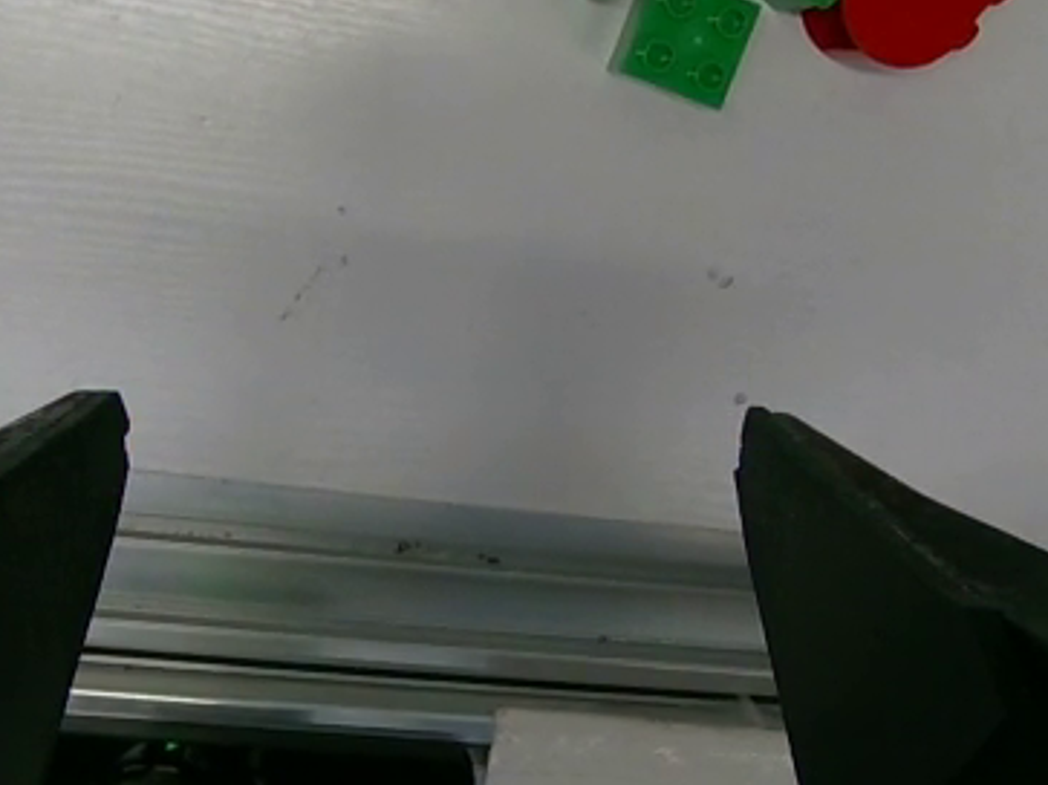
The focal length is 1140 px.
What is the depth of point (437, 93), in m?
0.334
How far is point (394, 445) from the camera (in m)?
0.357
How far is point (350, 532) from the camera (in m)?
0.368
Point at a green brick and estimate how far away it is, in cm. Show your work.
Pixel: (685, 41)
Edges: (630, 14), (740, 57)
Apparent size = √((740 − 630)² + (57 − 14)²) = 118 px
Physical size ≈ 3.4 cm
Depth = focal length × physical size ÷ apparent size = 1140 × 3.4 ÷ 118 = 32.8 cm
